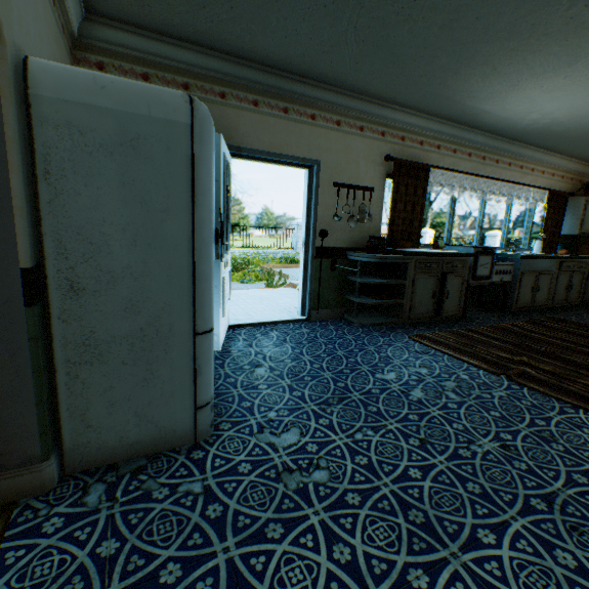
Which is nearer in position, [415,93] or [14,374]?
[14,374]

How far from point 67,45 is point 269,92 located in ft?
6.78

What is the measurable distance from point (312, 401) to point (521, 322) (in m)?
4.63

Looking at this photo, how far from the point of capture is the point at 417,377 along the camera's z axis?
3169 mm

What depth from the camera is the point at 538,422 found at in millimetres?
2462

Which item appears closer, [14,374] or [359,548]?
[359,548]

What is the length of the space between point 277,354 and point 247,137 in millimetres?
2662

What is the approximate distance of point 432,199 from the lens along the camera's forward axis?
7157 centimetres

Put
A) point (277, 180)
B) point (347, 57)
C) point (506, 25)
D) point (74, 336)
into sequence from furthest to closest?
point (277, 180) > point (347, 57) > point (506, 25) > point (74, 336)

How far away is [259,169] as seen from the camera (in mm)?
71435

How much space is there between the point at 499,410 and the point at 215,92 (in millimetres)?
4329

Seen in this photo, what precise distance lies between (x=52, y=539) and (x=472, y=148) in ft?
23.3

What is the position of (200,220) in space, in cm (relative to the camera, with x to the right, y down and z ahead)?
(-52, -41, 185)

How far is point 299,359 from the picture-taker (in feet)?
11.5

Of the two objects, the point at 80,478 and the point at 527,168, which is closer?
the point at 80,478

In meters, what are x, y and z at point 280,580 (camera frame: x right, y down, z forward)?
(-0.05, 1.12, 1.29)

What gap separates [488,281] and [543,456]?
4225mm

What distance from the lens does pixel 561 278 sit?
667 centimetres

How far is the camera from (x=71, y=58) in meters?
3.03

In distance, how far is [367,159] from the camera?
16.0 feet

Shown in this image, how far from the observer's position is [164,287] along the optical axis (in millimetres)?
1824

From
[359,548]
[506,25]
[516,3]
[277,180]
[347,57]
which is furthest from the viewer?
[277,180]

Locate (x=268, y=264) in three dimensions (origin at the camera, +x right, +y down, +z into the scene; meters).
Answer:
(-1.15, -1.37, 15.08)
